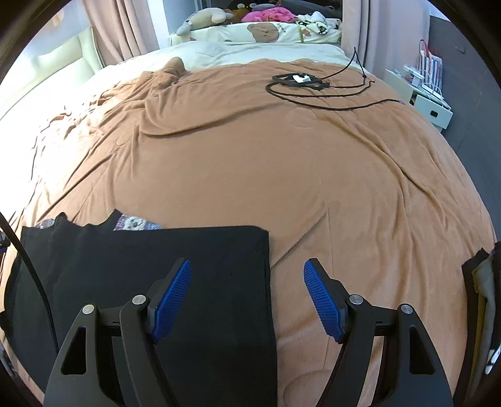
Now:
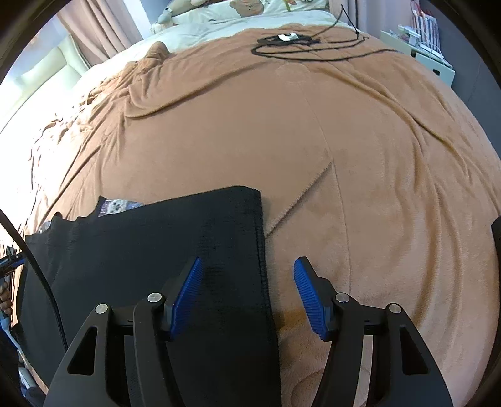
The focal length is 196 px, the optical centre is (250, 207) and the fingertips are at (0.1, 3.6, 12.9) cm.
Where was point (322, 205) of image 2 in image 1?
[315, 246]
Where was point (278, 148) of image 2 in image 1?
[282, 193]
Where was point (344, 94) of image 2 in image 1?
[345, 145]
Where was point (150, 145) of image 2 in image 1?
[165, 167]
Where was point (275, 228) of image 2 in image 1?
[278, 262]
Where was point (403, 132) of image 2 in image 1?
[391, 185]
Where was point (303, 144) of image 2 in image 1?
[304, 192]
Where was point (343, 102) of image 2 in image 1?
[342, 154]
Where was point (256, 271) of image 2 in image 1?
[261, 293]
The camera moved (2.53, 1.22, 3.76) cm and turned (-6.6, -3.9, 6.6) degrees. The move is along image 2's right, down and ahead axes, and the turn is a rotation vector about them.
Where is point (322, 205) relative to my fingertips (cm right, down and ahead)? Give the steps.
In image 1: (315, 246)
Lens distortion: too large to triangulate
Depth by eye ~ 16.1 cm
Right of the camera ~ 6.2 cm
Down from the camera ~ -0.2 cm
Offset = (right, down, depth) - fingertips = (6.2, -0.2, 16.1) - (0.1, 3.6, 12.9) = (6.1, -3.8, 3.2) cm
If I closed now, would that point be between the fingertips? no
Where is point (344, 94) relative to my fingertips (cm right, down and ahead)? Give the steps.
In image 1: (345, 145)
Lens distortion: too large to triangulate
Depth by eye ~ 21.6 cm
Right of the camera ~ 13.2 cm
Down from the camera ~ -15.9 cm
Offset = (right, down, depth) - fingertips = (13.2, -15.9, 21.6) - (0.1, 3.6, 12.9) = (13.1, -19.5, 8.7) cm
If I closed now, would that point be between the fingertips? no
